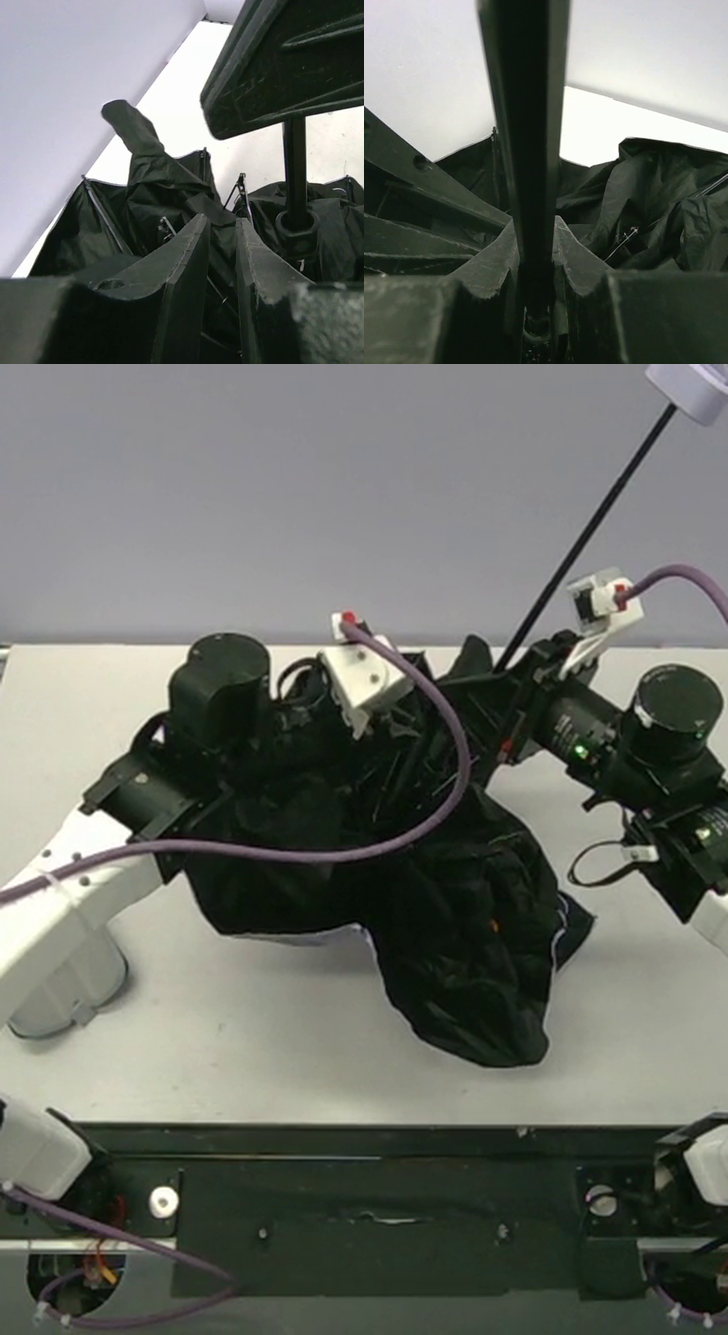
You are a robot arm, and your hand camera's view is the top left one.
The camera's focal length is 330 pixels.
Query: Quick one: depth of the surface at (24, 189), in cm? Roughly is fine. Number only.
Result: 59
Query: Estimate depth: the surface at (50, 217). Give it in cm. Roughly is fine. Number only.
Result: 65
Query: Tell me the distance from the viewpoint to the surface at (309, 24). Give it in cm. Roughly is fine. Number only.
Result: 9
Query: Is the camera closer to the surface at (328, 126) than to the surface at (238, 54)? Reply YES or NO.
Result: NO
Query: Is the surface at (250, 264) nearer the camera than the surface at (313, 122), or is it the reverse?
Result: surface at (250, 264)
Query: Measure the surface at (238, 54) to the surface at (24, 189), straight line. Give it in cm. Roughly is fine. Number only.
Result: 56
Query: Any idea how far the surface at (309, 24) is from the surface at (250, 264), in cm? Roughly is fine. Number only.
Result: 7
